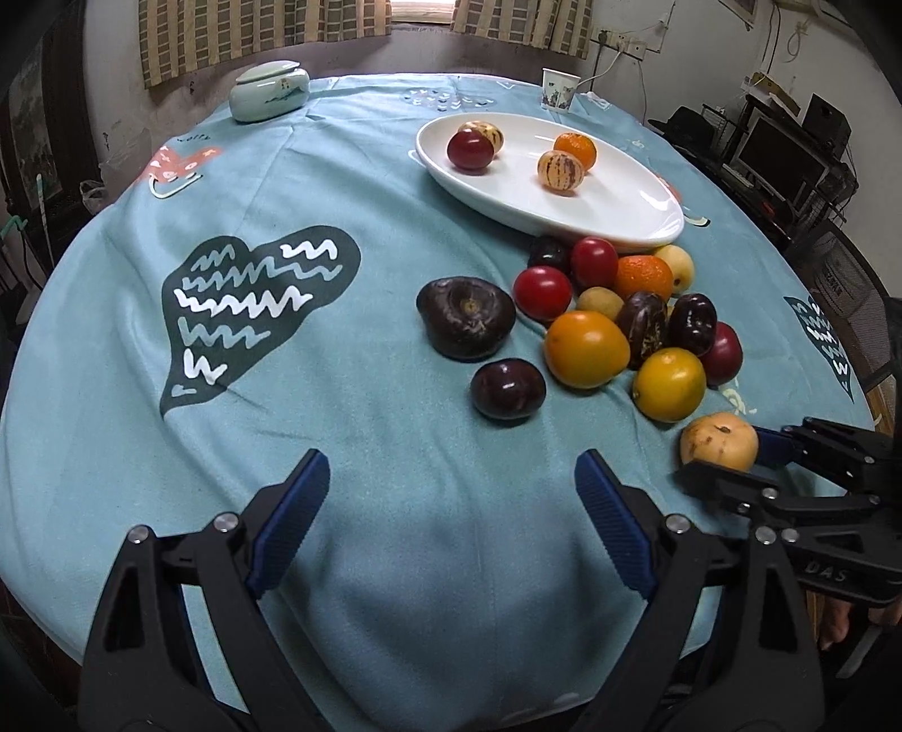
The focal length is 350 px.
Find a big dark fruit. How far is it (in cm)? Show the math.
Position in the image: (468, 316)
Endpoints: (422, 318), (515, 318)
Span in pixels = 515 - 422 = 93 px
Actual span ≈ 4.6 cm
Depth = focal length * actual span / span in pixels = 350 * 4.6 / 93 = 17.3 cm
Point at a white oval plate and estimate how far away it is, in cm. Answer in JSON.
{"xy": [621, 201], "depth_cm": 29.2}
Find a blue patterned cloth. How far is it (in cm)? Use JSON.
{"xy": [230, 324], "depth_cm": 16.8}
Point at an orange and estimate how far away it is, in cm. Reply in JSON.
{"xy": [587, 349], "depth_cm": 14.9}
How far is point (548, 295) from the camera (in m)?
0.18
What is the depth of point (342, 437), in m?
0.14
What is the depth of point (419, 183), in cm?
26.6
